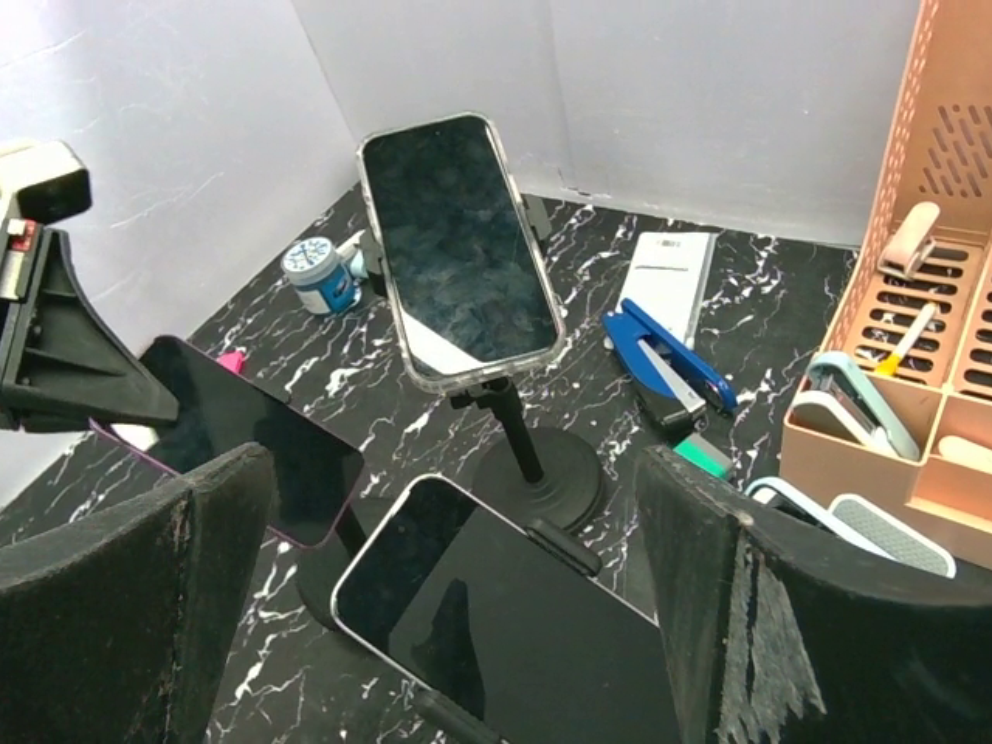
Query: To check whether a tray fits between them, you run a ruler from the phone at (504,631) toward the blue stapler. Which way in the picture does it point, right or left?
Result: right
Query: From the camera's view, which side of the blue stapler faces away from the phone, left or right, so a sideways reach there won't hit the phone?
Result: right
Query: Suppose a radar at the camera lens pinged once. Would the echo off the blue stapler arrive before the echo off the phone?
Result: no
Query: If they were matching objects, which would take up fewer pixels in this wrist-camera shot, the blue stapler or the phone?
Result: the blue stapler
